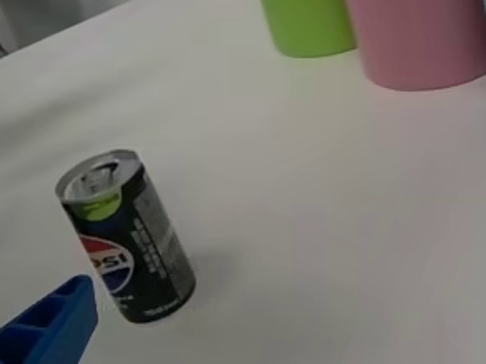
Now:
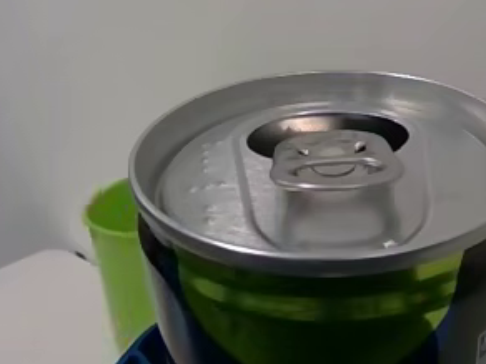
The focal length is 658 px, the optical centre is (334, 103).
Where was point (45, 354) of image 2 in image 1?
[198, 23]
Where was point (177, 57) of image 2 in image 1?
out of view
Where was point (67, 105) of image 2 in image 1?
out of view
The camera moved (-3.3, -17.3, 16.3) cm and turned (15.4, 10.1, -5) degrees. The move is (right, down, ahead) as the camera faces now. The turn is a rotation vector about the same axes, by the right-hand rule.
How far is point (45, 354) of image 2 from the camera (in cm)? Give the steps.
Match in image 1: (198, 23)
Lens distortion: too large to triangulate
Estimated depth: about 73.0 cm
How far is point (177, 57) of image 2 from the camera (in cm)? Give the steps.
Match in image 1: out of view, so can't triangulate
Estimated depth: about 67.3 cm
